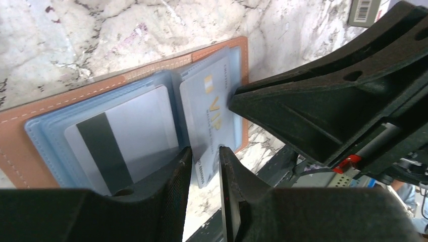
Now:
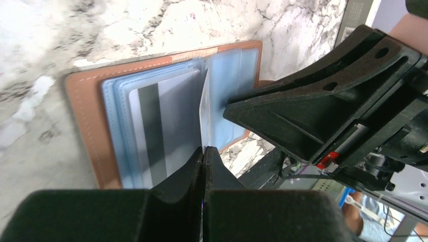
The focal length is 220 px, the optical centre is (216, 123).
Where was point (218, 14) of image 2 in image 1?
[180, 17]
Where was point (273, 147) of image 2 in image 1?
[283, 145]
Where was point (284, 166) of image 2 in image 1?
[299, 161]
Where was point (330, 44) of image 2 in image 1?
[342, 18]
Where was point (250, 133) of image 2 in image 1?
[251, 137]
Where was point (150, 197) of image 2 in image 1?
on the gripper
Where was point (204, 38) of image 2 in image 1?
[166, 50]
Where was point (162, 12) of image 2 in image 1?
[96, 33]
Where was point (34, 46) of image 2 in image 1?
out of view
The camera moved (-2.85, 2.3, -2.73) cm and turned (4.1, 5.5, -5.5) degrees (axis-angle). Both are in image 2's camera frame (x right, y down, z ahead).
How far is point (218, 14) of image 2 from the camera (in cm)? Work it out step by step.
Same point in image 1: (180, 17)
Lens distortion: small
Corrected for the turn = (180, 17) rotated by (-4.1, -5.5, 5.5) degrees = (169, 30)
Shift in x = 169 - 218 = -49 px
Pixels from centre = 169 - 216 = -47 px
Depth = (focal length * move right - pixels from centre * move ahead) / shift = (220 * (-2.85) - (-47) * (-2.73)) / (-49) = (-627 - 128.31) / (-49) = -755.31 / (-49) = 15.4 cm
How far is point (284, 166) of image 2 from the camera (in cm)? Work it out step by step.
Same point in image 1: (299, 161)
Lens distortion: small
Corrected for the turn = (299, 161) rotated by (-4.1, -5.5, 5.5) degrees = (272, 183)
Shift in y = 183 - 166 = 17 px
Pixels from centre = 183 - 123 = 60 px
Depth = (focal length * move down - pixels from centre * move ahead) / shift = (220 * 2.3 - 60 * (-2.73)) / 17 = (506 - (-163.8)) / 17 = 669.8 / 17 = 39.4 cm
